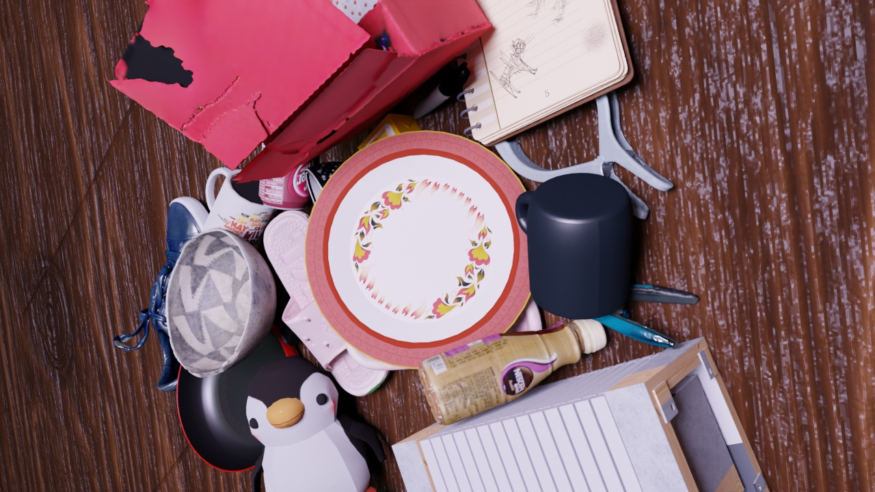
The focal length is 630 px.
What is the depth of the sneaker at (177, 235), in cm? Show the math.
Edge pixels: (192, 198), (158, 388)
Physical size across the view ~ 28.4 cm
Size in the image = sqrt((192 - 158)**2 + (388 - 198)**2) = 193 px
Depth = focal length * physical size / size in the image = 630 * 28.4 / 193 = 92.7 cm
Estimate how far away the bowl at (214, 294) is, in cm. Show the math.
Edge pixels: (215, 229), (215, 375)
Physical size across the view ~ 18.3 cm
Size in the image = 375 - 229 = 146 px
Depth = focal length * physical size / size in the image = 630 * 18.3 / 146 = 79.0 cm
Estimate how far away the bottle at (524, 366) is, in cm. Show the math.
Edge pixels: (424, 395), (604, 328)
Physical size across the view ~ 16.9 cm
Size in the image = sqrt((604 - 424)**2 + (395 - 328)**2) = 192 px
Depth = focal length * physical size / size in the image = 630 * 16.9 / 192 = 55.5 cm
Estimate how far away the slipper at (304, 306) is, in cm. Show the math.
Edge pixels: (271, 220), (362, 396)
Physical size across the view ~ 23.0 cm
Size in the image = sqrt((362 - 271)**2 + (396 - 220)**2) = 198 px
Depth = focal length * physical size / size in the image = 630 * 23.0 / 198 = 73.2 cm
